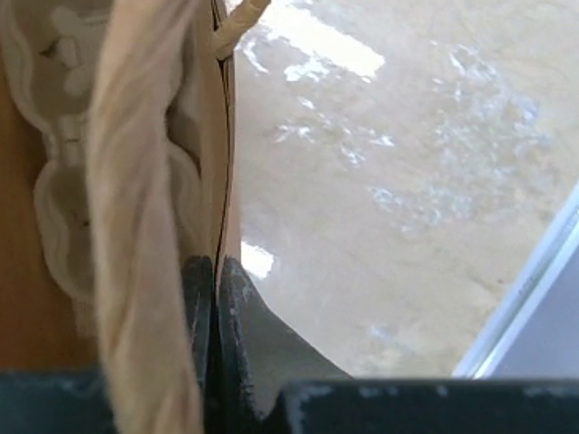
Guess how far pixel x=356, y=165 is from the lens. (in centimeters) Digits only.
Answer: 43.0
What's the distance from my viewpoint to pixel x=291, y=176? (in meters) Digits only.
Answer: 0.428
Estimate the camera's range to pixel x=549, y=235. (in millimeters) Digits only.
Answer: 460
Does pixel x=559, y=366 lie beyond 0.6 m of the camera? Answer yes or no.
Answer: No.
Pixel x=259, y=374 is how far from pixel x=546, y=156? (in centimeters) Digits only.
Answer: 40.9
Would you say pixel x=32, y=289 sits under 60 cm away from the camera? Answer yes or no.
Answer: Yes.
